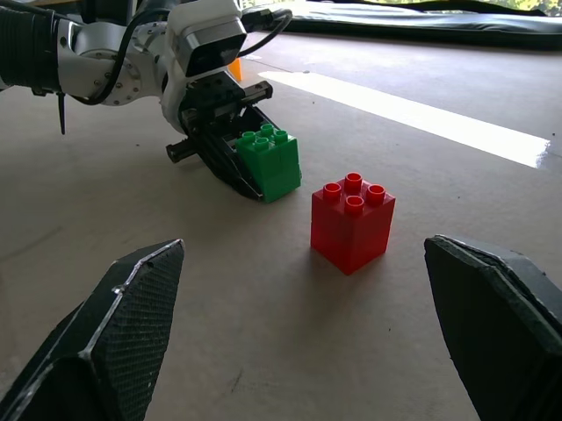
So how far away from us is the spot at pixel (336, 213) in this picture in inches?
6.8 in
Which is nearer to the camera, would you say: the spot at pixel (340, 168) or the spot at pixel (368, 117)?
The spot at pixel (340, 168)
Which sits closer to the camera, the spot at pixel (356, 398) or the spot at pixel (494, 226), in this frame?
The spot at pixel (356, 398)
Straight-line distance, the spot at pixel (197, 33) to the spot at pixel (233, 176) in inches?
3.7 in
